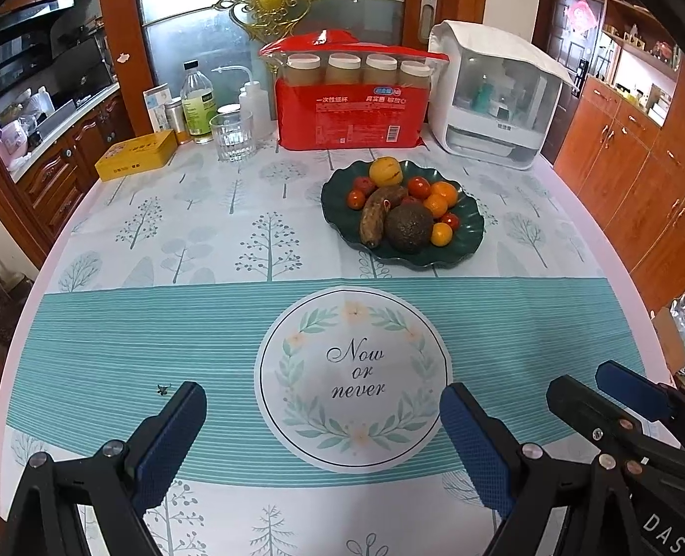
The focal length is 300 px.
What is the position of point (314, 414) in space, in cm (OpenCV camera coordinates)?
(-2.6, 12.9, 26.7)

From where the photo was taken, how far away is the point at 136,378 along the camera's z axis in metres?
0.27

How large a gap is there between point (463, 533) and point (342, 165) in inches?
22.40

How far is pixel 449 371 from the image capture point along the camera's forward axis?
0.30 m

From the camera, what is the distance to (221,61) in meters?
0.55

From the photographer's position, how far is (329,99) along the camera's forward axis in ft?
1.53

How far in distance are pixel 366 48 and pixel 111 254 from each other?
1.789ft

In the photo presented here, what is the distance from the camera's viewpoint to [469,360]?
31.1cm

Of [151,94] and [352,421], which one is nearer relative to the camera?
[352,421]

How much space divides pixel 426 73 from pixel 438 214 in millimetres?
290

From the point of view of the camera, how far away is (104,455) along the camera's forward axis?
5.3 cm

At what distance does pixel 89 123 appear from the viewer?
1.12 meters

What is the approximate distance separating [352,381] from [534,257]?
35.7 cm

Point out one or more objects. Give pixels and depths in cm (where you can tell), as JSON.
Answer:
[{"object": "patterned tablecloth", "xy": [223, 339], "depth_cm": 30.9}, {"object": "white appliance", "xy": [494, 97], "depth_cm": 48.5}, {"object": "glass tumbler", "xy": [234, 136]}, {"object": "dark green scalloped plate", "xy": [468, 237], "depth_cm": 40.6}, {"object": "browned banana", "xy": [377, 209], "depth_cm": 39.1}, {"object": "dark avocado", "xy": [408, 227], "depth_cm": 35.9}]

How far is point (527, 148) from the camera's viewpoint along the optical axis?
1.788 ft

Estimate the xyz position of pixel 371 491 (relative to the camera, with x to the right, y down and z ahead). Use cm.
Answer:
(3.0, 19.0, 22.3)

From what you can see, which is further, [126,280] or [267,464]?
[126,280]

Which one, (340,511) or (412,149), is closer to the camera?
(340,511)
